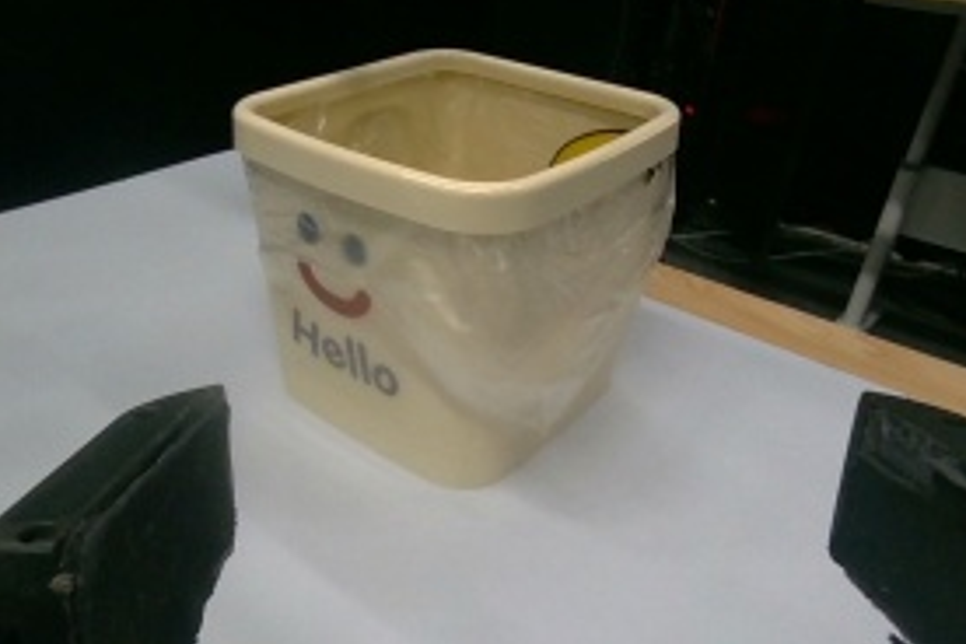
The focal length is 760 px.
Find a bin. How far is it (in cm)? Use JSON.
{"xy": [418, 351], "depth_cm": 31.2}
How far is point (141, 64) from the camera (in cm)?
106.1
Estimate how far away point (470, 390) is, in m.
0.313
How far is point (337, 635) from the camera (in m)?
0.286
